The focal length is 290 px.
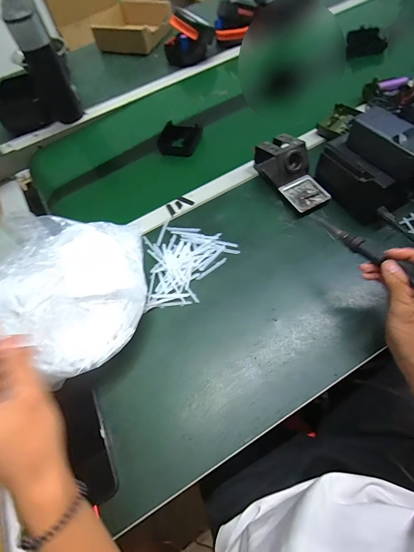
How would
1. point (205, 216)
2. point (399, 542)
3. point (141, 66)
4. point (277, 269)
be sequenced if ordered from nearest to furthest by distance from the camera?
point (399, 542) → point (277, 269) → point (205, 216) → point (141, 66)

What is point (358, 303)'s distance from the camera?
0.460 m

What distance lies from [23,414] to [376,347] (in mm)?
442

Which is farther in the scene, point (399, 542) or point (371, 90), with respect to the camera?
point (371, 90)

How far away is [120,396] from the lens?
0.428m

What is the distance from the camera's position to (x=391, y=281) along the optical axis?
1.172 ft

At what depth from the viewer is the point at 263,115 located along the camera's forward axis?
1.300 m

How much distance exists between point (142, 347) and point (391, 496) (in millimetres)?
411

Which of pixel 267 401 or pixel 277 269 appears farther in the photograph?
pixel 277 269

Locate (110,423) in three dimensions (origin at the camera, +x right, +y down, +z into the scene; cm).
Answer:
(-13.5, 20.6, 40.9)

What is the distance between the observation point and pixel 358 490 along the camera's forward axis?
41.0 cm

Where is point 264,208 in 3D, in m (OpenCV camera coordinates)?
(0.111, -0.131, 0.568)

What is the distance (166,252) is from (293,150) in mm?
295

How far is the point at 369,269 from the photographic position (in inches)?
15.43

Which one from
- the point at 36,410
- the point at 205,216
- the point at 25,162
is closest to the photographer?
the point at 36,410

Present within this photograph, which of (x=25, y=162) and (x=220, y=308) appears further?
(x=25, y=162)

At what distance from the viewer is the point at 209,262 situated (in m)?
0.521

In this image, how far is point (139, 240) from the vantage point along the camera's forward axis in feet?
1.756

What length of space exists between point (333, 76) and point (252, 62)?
0.329 meters

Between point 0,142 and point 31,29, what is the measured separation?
0.305 m

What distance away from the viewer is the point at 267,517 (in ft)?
1.276

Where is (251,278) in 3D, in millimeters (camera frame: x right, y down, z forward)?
(76, 5, 501)

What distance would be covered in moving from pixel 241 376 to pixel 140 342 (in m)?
0.164
